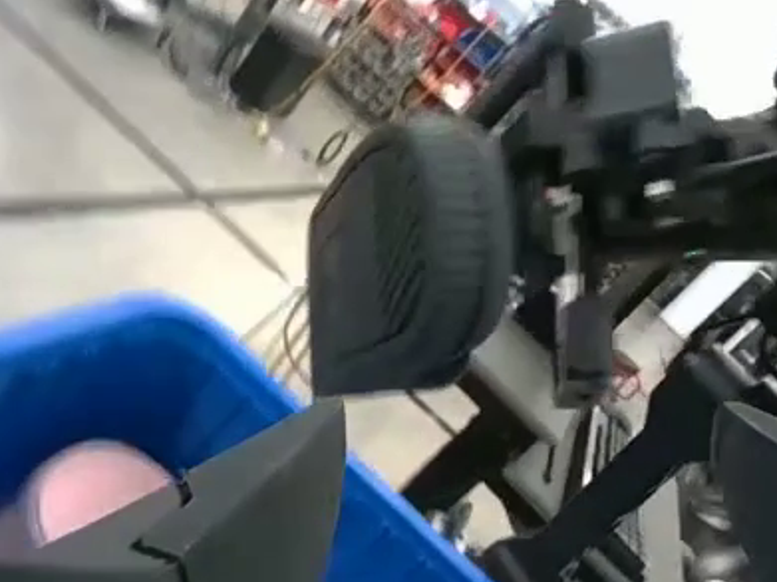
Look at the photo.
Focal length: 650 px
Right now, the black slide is 93mm from the gripper tips.
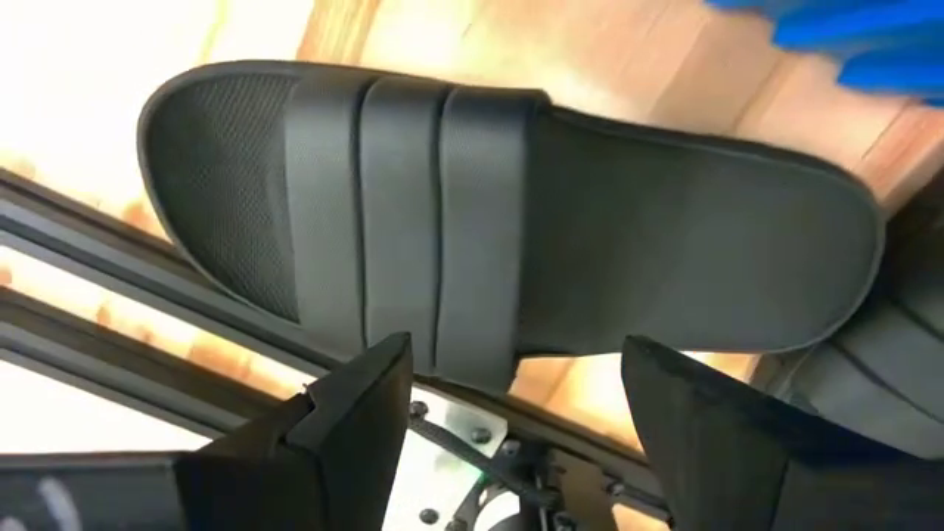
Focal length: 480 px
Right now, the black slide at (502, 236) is 56mm from the gripper tips.
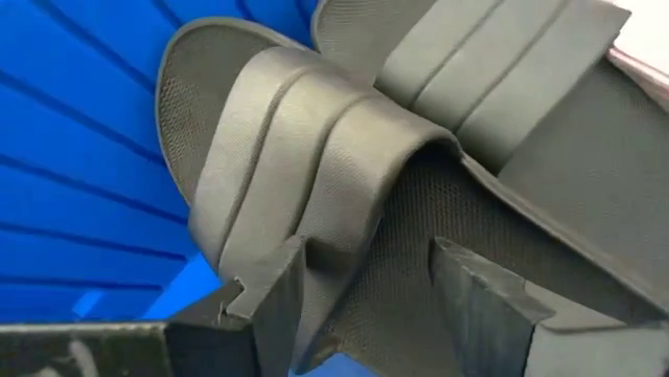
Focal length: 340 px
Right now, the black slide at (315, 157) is 34mm from the gripper tips.
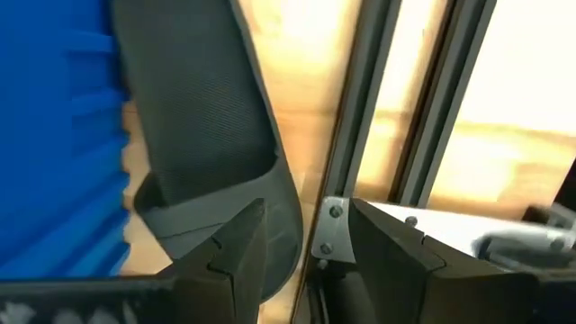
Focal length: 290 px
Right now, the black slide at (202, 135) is 108mm from the gripper tips.
